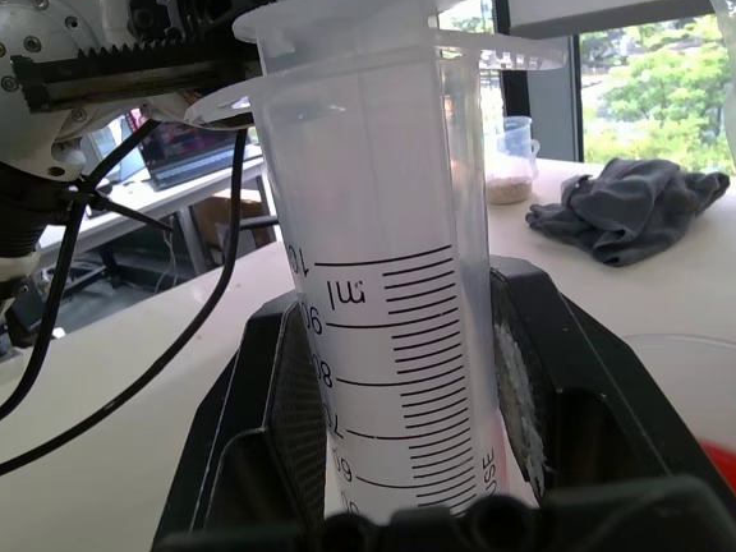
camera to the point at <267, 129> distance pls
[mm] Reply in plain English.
Along the camera's viewing axis, the point at <267, 129> is 78 millimeters out.
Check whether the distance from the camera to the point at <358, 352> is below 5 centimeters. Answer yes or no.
No.
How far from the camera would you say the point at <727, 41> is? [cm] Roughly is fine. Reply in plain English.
The camera sees the point at <727, 41> at a depth of 31 centimeters.
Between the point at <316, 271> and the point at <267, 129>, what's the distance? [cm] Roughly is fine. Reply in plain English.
The distance separating the point at <316, 271> and the point at <267, 129> is roughly 2 centimeters.
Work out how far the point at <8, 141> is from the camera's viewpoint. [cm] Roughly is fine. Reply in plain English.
The z-distance from the camera to the point at <8, 141> is 18 centimeters.
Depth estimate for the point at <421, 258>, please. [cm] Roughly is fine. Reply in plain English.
The depth of the point at <421, 258> is 8 centimeters.
